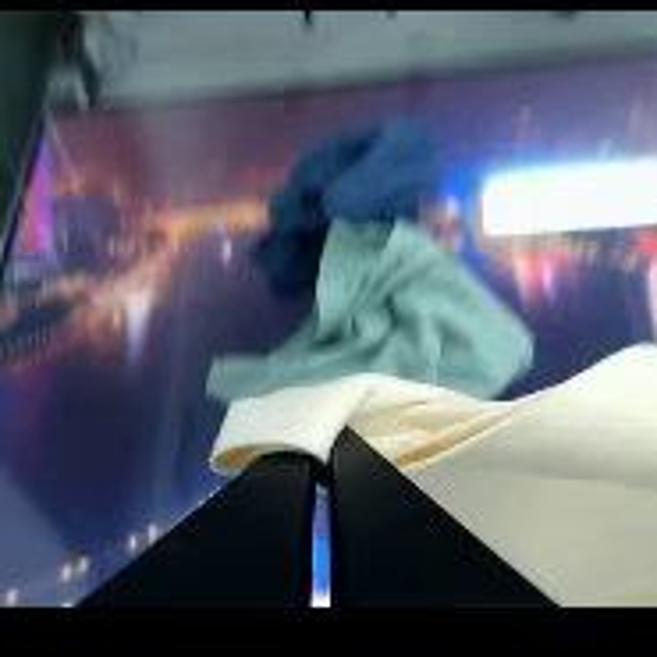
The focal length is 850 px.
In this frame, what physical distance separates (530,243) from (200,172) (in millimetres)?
429

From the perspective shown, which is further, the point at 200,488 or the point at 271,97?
the point at 271,97

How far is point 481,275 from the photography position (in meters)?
0.93

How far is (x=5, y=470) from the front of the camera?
0.86m

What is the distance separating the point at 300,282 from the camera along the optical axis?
37.18 inches

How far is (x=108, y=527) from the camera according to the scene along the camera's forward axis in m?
0.80

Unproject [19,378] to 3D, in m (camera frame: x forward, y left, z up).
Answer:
(0.931, 0.339, -0.055)

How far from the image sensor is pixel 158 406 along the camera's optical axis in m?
0.88

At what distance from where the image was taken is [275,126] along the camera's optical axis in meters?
1.13

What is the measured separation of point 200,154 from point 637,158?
54.2 centimetres

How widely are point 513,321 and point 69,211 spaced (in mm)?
578

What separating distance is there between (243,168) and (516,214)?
0.35 m

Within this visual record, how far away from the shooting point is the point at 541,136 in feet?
3.44

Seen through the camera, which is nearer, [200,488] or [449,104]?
[200,488]

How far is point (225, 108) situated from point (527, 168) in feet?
1.38

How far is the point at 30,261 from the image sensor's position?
1040 mm

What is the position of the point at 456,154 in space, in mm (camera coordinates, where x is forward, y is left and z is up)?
(1050, -157, 214)

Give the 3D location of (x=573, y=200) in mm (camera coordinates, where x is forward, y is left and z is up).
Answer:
(977, -280, 146)

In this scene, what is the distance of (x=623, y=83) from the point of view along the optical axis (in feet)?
3.56

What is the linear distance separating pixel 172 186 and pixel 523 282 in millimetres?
462
